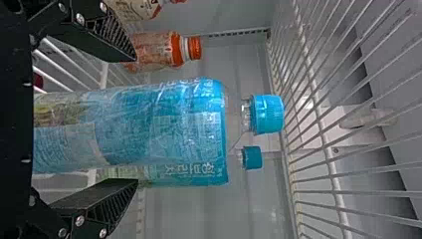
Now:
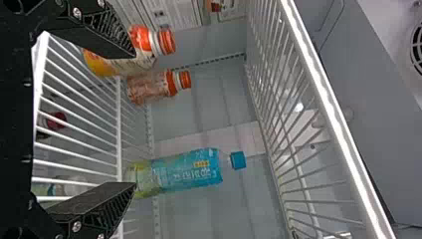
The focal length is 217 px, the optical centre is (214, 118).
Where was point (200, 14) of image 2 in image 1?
out of view
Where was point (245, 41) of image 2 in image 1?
[272, 13]
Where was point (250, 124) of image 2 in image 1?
hidden
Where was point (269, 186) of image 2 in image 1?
[279, 191]
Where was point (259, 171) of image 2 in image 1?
[269, 172]
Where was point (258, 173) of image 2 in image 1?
[267, 174]
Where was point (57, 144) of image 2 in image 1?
hidden
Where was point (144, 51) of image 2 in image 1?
out of view
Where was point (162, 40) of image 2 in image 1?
out of view
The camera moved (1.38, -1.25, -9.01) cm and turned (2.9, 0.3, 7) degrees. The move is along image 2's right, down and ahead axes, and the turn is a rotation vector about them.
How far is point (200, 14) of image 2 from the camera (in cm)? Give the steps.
Same point in image 1: out of view, so can't triangulate
Depth: about 44.7 cm
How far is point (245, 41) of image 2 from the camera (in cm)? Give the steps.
Same point in image 1: (272, 13)
Lens distortion: small
Without the rotation = (272, 13) rotated by (-2.9, -0.3, -7) degrees = (257, 20)
Shift in y = 20 - 41 = -21 px
Pixels from centre = 20 - 118 = -98 px
Depth = (focal length * move down - pixels from centre * move ahead) / shift = (217 * (-1.25) - (-98) * (-9.01)) / (-21) = (-271.25 - 882.98) / (-21) = -1154.23 / (-21) = 55.0 cm
